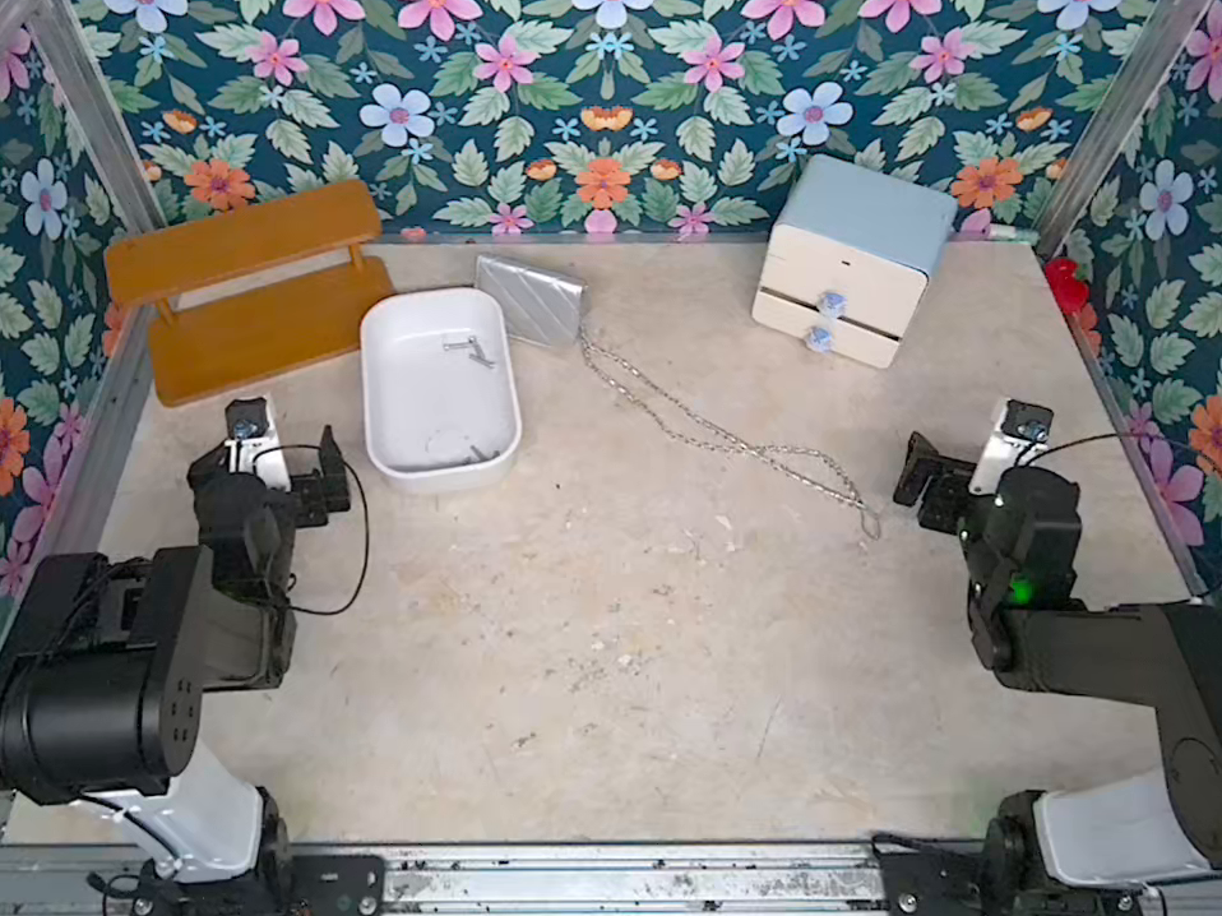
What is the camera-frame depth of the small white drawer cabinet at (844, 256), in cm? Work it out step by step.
Opposite edges: (763, 225), (925, 286)
Real span: about 18.0 cm
Span in pixels = sqrt((925 - 763)^2 + (286 - 225)^2) = 173 px
Focal length: about 930 px
Distance = focal length * real span / span in pixels = 930 * 18.0 / 173 = 96.8 cm
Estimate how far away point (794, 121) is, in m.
1.13
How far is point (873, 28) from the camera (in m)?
1.03
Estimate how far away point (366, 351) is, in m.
1.04
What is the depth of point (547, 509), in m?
0.98
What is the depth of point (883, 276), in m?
0.98
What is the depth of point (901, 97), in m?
1.10
